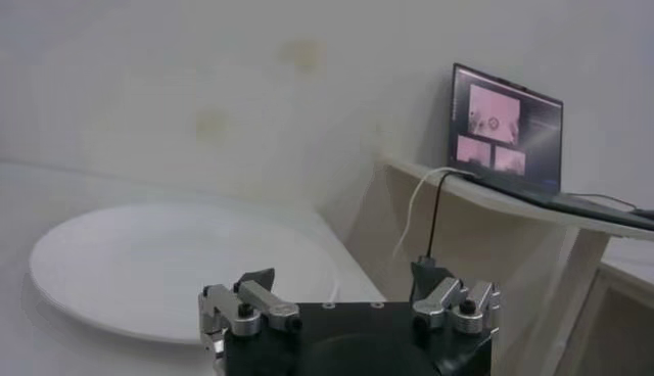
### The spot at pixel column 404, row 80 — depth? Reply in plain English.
The depth is 76.2 centimetres.

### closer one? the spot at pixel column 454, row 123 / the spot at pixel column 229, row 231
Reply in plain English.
The spot at pixel column 229, row 231.

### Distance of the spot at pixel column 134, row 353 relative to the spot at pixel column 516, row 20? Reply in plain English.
98.1 centimetres

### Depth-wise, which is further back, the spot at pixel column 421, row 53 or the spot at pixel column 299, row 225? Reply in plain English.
the spot at pixel column 421, row 53

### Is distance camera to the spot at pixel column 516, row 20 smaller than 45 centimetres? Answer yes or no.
no

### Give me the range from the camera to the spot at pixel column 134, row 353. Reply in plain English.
Maybe 25.6 centimetres.

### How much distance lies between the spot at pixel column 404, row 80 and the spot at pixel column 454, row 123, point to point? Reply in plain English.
Just about 14.8 centimetres.

